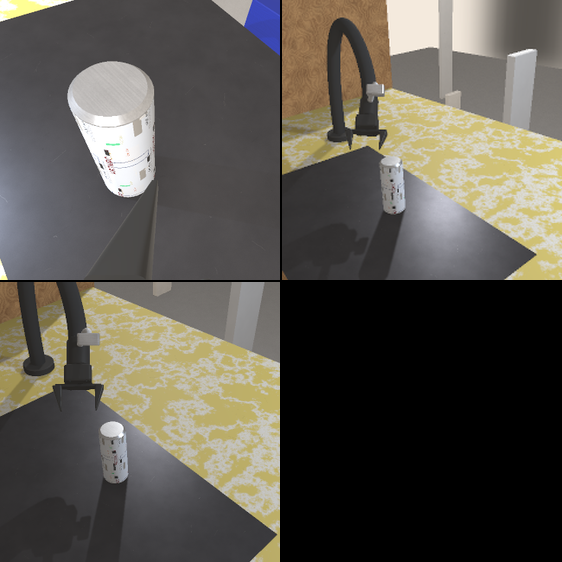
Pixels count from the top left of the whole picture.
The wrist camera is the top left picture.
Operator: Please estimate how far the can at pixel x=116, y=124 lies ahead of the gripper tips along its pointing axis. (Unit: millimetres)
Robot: 35 mm.
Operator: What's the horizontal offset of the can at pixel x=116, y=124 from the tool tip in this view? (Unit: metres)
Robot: 0.059 m left.
